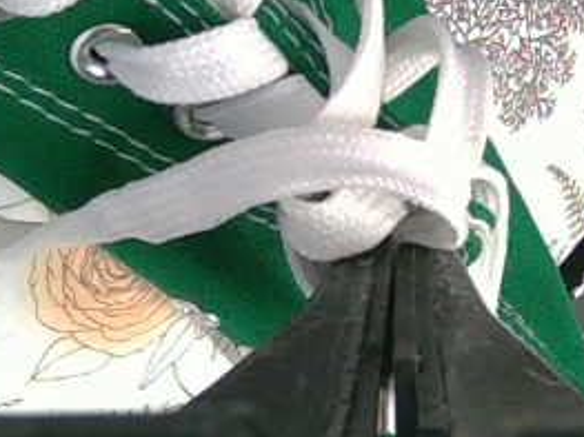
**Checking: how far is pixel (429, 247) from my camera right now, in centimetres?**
Pixel (429, 247) sits about 13.0 cm away.

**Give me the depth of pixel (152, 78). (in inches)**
About 4.7 in from the camera.

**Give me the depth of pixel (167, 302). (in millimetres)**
About 204 mm from the camera.

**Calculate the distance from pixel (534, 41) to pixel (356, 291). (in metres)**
Approximately 0.154 m.

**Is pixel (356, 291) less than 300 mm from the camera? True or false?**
True

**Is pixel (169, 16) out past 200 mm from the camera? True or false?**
False

